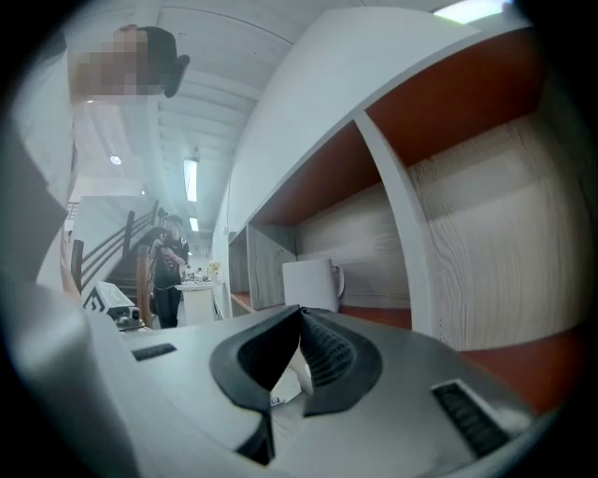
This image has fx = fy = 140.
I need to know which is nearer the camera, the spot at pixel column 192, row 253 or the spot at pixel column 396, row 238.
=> the spot at pixel column 396, row 238
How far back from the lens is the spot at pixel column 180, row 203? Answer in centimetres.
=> 273.9 cm
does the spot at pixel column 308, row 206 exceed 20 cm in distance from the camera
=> yes
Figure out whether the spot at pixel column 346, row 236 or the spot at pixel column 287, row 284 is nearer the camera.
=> the spot at pixel column 287, row 284
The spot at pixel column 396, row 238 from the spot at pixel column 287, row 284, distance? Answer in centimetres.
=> 18.5 cm
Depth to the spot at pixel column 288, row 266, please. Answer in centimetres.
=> 21.4 cm
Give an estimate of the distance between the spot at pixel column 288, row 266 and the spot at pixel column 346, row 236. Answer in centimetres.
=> 13.0 cm
